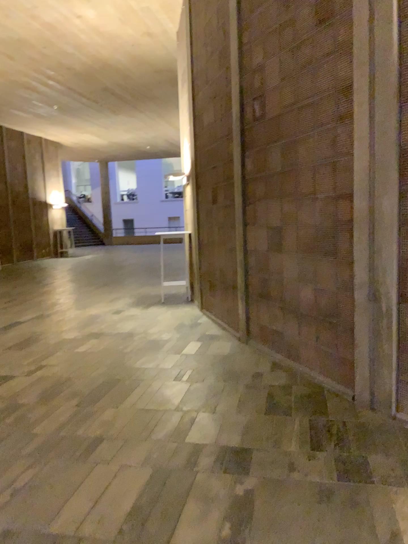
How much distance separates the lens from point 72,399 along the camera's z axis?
3635 millimetres

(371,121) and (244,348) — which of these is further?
(244,348)

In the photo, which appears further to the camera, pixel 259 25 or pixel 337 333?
pixel 259 25

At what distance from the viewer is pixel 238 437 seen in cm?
291

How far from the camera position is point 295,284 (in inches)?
161

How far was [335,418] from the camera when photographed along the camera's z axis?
312 cm

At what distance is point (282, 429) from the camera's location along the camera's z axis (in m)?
3.00

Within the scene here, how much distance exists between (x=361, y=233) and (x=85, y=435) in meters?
2.33

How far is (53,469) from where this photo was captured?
263 cm

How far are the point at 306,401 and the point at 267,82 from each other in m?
2.89

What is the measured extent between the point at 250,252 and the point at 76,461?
2880 millimetres

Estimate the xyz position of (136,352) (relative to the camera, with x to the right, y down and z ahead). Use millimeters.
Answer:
(-706, 913, 4766)

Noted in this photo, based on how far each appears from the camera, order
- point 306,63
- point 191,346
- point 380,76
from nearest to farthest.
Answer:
point 380,76 → point 306,63 → point 191,346

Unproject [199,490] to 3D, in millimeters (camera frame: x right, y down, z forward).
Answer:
(-18, 1173, 2363)

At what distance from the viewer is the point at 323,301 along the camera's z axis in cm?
372

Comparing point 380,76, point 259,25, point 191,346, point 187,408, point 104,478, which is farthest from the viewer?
point 191,346

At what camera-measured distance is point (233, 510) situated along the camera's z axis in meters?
2.20

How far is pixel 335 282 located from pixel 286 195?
1003mm

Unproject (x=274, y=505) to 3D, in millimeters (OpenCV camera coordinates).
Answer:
(349, 1177, 2223)

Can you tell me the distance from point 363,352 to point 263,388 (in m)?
0.89

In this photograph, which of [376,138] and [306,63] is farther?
[306,63]

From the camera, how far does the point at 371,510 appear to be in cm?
217

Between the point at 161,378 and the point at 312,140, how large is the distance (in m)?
2.40
